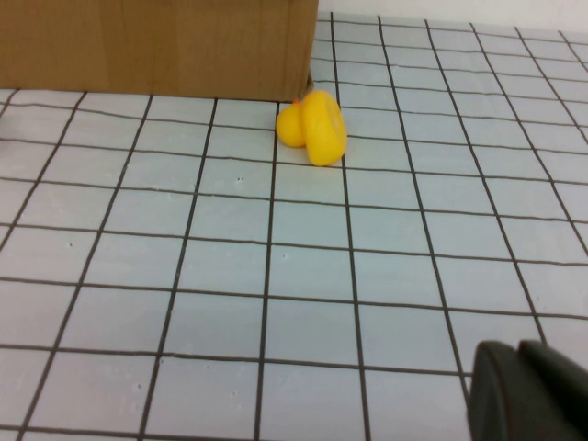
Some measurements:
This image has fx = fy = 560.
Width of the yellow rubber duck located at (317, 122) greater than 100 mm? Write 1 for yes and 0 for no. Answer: 0
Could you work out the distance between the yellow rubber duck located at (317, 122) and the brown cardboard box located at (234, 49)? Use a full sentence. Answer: In the real scene, the yellow rubber duck located at (317, 122) and the brown cardboard box located at (234, 49) are separated by 91 mm, point to point.
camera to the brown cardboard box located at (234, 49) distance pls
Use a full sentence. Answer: The camera is separated from the brown cardboard box located at (234, 49) by 402 mm.
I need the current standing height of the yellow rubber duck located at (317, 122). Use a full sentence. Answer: In this pose, the height of the yellow rubber duck located at (317, 122) is 38 mm.
